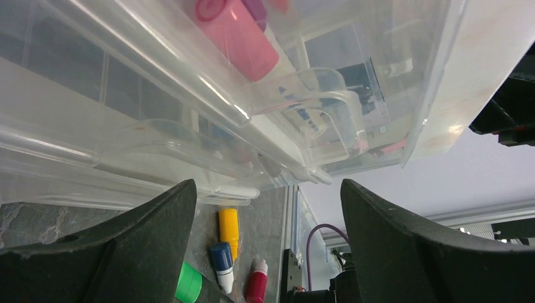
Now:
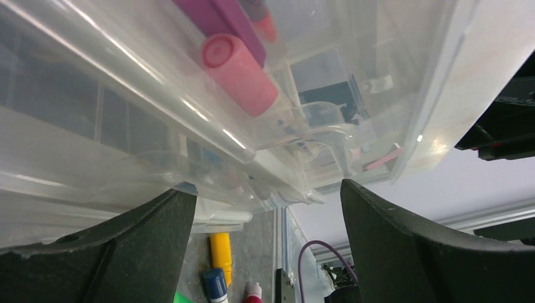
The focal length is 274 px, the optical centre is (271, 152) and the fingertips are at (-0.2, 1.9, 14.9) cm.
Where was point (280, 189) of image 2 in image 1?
[287, 164]
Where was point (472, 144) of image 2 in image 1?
[492, 128]
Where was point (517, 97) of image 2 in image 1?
out of view
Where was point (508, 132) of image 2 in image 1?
[531, 115]
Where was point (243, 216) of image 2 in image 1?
[251, 192]
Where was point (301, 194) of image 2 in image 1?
[306, 170]
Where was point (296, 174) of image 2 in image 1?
[302, 150]
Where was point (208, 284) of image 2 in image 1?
[214, 256]
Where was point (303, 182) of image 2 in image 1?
[308, 158]
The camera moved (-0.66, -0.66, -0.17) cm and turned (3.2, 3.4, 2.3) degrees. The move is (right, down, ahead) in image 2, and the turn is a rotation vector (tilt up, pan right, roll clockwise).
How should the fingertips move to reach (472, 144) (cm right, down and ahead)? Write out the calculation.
Match in image 1: (492, 128)
Lens distortion: small
Corrected for the turn = (492, 128) rotated by (-3.2, -3.4, -2.3) degrees = (465, 136)
Disparity in y = 136 - 144 = -8 px, too small to triangulate
Depth by eye ≈ 19.8 cm
Right of the camera ≈ 14.7 cm
Down from the camera ≈ -0.6 cm
From the fingertips = (right, down, depth) - fingertips = (14.7, -0.6, 19.8) - (-0.2, 1.9, 14.9) = (14.9, -2.5, 4.9) cm
Between the fingers? no
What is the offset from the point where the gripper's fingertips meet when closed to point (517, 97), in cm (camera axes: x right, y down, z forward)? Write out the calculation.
Match in image 1: out of view, so can't triangulate
Depth by eye ≈ 15.5 cm
Right of the camera ≈ 14.1 cm
Down from the camera ≈ -3.2 cm
From the fingertips = (right, down, depth) - fingertips = (14.1, -3.2, 15.5) - (-0.2, 1.9, 14.9) = (14.3, -5.1, 0.6) cm
Between the fingers? no
